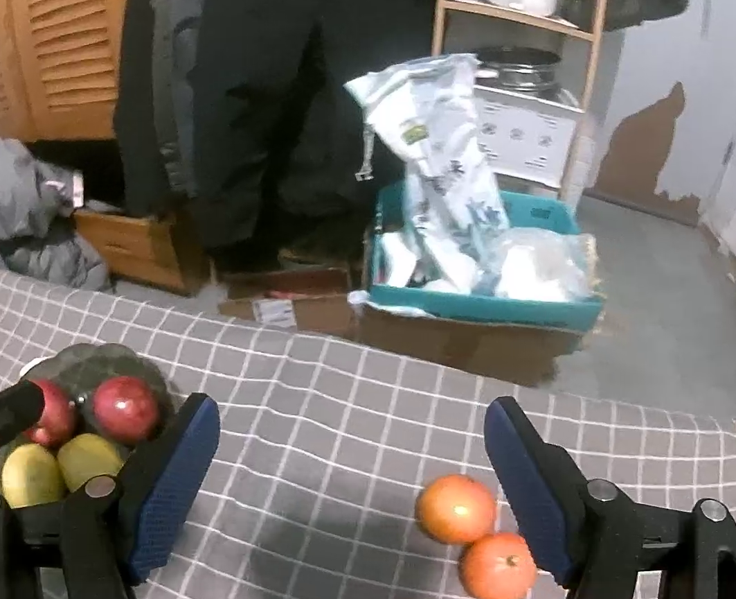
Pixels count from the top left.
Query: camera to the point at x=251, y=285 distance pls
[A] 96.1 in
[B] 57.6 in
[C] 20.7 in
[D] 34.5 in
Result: [D] 34.5 in
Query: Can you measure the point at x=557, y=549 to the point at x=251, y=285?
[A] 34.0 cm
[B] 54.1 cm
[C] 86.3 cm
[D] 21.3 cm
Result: [C] 86.3 cm
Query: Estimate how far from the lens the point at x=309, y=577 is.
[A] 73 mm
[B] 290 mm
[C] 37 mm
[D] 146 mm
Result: [B] 290 mm
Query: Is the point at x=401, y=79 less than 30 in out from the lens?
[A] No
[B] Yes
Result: [B] Yes
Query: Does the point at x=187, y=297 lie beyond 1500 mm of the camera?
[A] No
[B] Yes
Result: [A] No
